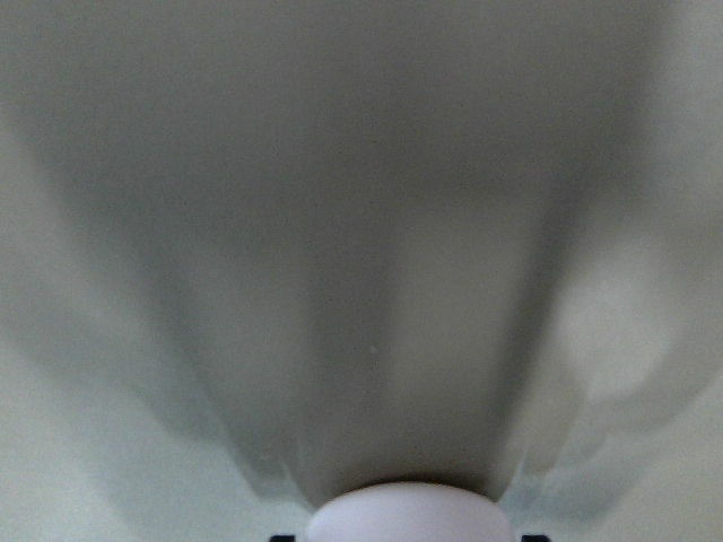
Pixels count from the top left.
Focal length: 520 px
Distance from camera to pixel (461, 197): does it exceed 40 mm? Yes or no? Yes.
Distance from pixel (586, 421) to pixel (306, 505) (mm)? 81
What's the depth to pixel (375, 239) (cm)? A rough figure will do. 8
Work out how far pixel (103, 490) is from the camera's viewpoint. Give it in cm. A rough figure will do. 14
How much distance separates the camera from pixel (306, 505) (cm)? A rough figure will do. 15
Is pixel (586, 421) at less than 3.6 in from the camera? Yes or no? No.
